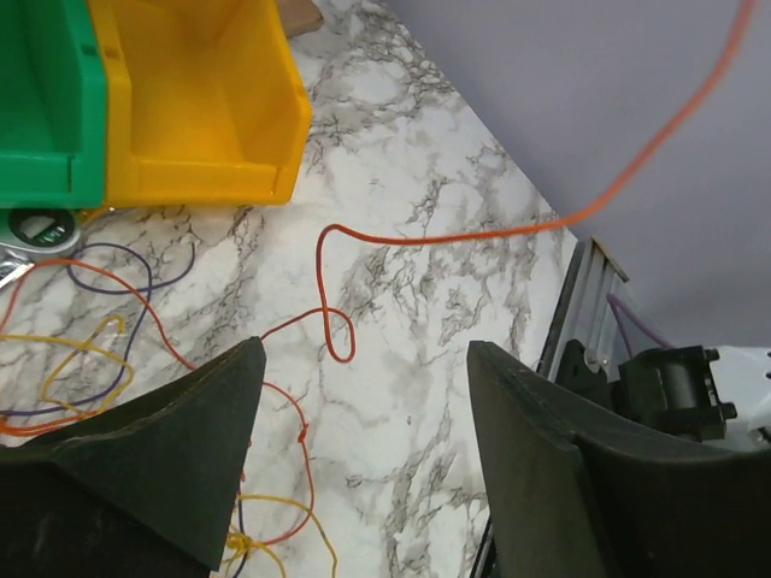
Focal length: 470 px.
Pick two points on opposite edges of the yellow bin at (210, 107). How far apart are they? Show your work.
Actual size ≈ 11.8 cm
Edges: (108, 103), (307, 99)
Apparent size = sqrt((307 - 108)^2 + (103 - 99)^2) = 199 px
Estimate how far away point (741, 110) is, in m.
0.509
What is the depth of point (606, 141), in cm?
59.3
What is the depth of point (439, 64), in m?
0.624
